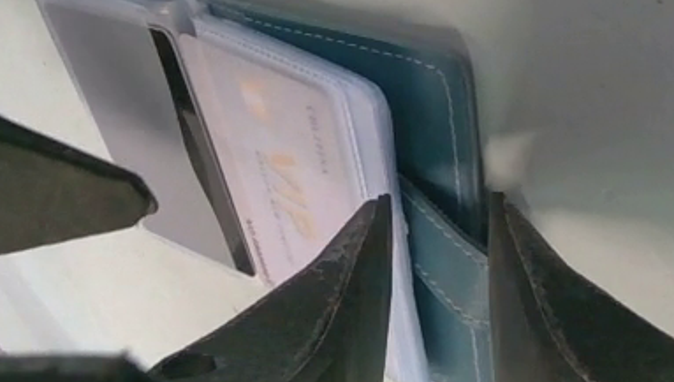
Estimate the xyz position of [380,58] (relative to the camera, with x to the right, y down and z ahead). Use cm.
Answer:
(0.9, -2.7, 15.2)

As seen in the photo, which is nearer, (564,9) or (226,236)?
(564,9)

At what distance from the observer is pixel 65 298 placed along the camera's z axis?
0.495 meters

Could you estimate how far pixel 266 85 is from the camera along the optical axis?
172mm

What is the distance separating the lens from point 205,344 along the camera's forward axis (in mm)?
85

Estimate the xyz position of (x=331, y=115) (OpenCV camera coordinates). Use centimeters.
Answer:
(-0.1, -1.6, 16.1)

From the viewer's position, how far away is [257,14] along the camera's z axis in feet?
0.578

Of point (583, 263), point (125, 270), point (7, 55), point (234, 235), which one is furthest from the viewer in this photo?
point (125, 270)

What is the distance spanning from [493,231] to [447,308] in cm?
5.5

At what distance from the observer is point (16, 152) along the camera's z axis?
0.671ft

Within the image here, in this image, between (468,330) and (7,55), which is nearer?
(468,330)

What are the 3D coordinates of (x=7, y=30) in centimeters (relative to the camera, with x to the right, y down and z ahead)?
(-12.1, -6.0, 29.7)

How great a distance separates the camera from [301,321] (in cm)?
8.9

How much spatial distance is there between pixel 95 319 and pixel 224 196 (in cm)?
28.7

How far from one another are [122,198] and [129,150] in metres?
0.042

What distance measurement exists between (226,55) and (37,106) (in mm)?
176

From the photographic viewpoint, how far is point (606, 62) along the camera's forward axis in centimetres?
11.8

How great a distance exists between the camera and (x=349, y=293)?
9.8 centimetres

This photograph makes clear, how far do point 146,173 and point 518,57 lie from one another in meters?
0.149

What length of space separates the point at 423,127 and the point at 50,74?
0.190 meters

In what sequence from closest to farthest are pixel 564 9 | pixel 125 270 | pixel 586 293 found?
pixel 586 293 < pixel 564 9 < pixel 125 270

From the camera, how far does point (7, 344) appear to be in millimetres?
780

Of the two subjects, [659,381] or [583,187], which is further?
[583,187]
